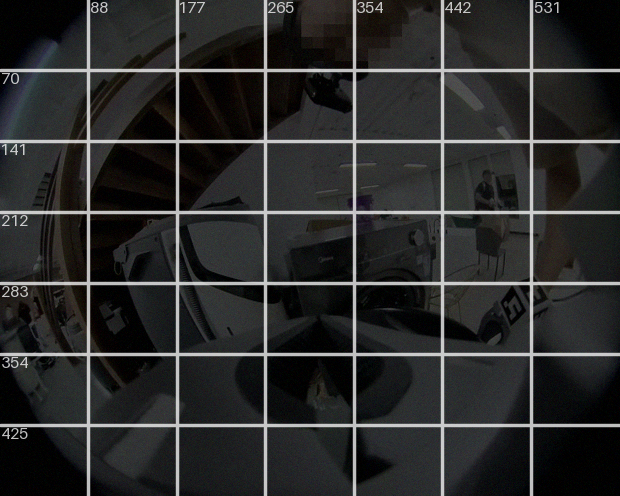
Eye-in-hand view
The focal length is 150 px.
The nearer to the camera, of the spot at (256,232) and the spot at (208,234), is the spot at (208,234).
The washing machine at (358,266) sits 46.0 cm from the camera.
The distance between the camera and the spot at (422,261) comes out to 52.4 cm.
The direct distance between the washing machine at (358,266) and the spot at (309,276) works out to 16.3 cm.
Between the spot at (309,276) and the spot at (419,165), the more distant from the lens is the spot at (419,165).
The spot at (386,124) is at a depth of 212.2 cm.
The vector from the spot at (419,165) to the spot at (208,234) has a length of 595.5 cm.
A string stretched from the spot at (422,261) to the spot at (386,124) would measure 298.9 cm.
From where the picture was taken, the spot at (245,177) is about 157.4 cm away.
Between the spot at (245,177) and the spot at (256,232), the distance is 132.1 cm.
